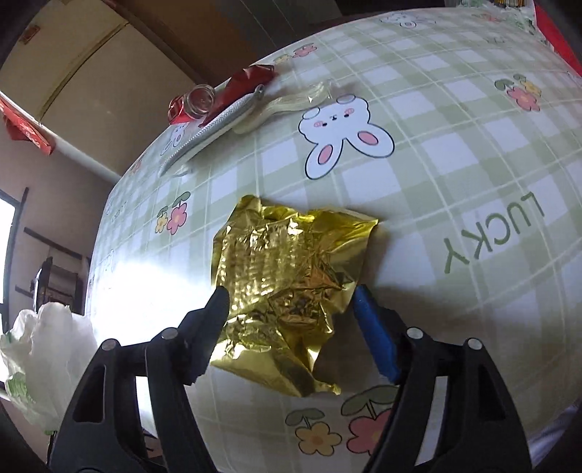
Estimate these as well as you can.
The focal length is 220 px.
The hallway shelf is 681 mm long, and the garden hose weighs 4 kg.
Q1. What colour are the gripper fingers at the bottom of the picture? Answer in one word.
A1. Black

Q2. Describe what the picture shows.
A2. A gripper reaches over a table with a checked cloth printed with bunnies and flowers, where a crinkled gold wrapper lies and a few other items sit further back.

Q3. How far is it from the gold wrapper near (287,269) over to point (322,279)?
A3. About 2.0 centimeters

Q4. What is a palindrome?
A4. A palindrome is a word or phrase that reads the same forwards and backwards.

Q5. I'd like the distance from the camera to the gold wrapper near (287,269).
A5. About 12.2 centimeters

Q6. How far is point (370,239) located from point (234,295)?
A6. About 9.0 centimeters

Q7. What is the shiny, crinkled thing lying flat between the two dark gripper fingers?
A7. It is a crumpled piece of metallic foil or wrapper.

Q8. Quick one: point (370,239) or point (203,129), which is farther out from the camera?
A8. Point (203,129)

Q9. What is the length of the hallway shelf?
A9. 681 mm

